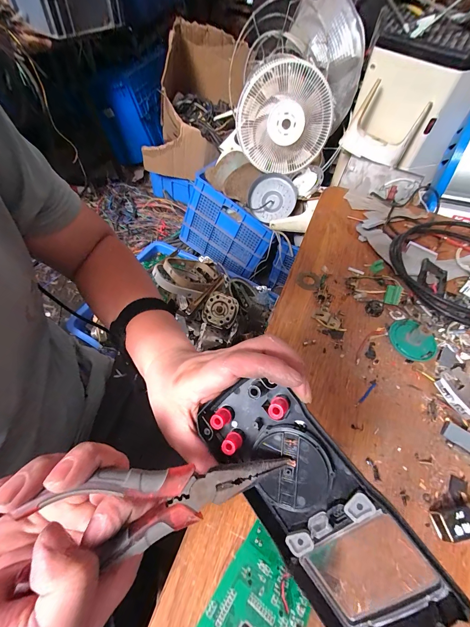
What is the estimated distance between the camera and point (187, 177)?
1.376 meters

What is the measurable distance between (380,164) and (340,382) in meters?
0.875

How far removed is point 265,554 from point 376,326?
13.14 inches

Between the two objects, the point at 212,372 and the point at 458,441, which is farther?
the point at 458,441

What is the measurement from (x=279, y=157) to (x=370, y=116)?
33.2cm

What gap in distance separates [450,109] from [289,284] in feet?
2.834

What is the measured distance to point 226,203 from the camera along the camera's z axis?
3.543ft

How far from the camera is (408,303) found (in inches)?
17.70

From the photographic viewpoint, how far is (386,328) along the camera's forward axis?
1.380 ft

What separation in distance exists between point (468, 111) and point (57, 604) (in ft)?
4.068

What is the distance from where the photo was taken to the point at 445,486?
0.303 m

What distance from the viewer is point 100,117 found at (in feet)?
5.143

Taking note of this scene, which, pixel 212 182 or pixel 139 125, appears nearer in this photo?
pixel 212 182

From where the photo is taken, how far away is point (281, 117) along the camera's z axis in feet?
2.948

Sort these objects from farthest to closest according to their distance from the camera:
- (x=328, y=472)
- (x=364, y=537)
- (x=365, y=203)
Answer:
(x=365, y=203), (x=364, y=537), (x=328, y=472)

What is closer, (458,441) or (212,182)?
(458,441)

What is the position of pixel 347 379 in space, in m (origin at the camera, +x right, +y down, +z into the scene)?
(0.156, 0.092, 0.372)

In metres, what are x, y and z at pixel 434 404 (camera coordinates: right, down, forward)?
(0.263, 0.120, 0.355)

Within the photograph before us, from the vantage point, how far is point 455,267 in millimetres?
515

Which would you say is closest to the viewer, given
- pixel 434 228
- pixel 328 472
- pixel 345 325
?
pixel 328 472

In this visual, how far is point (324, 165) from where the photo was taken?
3.557 ft

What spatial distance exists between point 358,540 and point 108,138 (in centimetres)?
208.1

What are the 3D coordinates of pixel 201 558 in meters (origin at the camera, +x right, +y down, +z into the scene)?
(-0.032, 0.230, 0.252)
